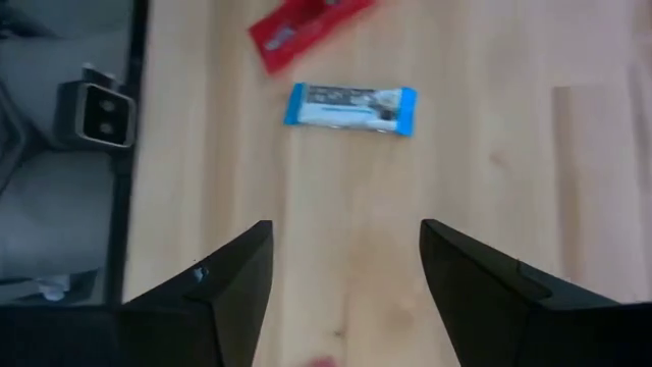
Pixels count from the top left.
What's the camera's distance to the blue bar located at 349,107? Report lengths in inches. 9.1 inches
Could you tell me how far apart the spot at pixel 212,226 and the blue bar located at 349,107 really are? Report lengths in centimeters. 13.9 centimeters
